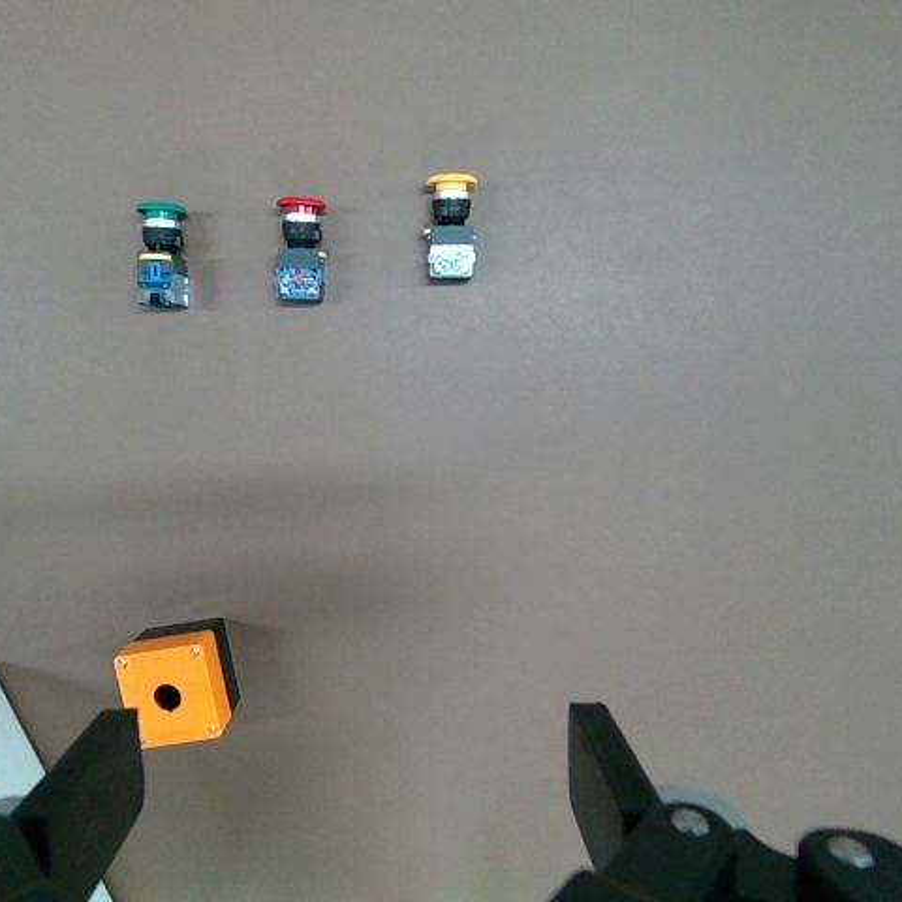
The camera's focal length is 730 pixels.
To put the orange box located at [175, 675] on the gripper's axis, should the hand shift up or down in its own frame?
Down.
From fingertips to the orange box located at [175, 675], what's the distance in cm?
45 centimetres.
